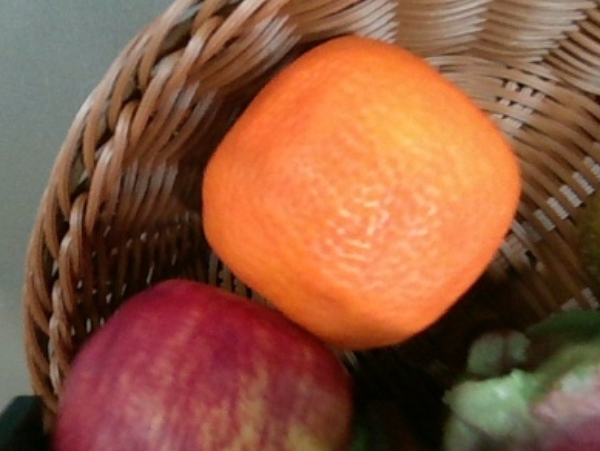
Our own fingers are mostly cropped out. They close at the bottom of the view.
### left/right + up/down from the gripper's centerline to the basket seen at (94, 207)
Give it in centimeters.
2.7 cm left, 6.5 cm up.

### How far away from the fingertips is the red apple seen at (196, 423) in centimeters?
4.8 cm.

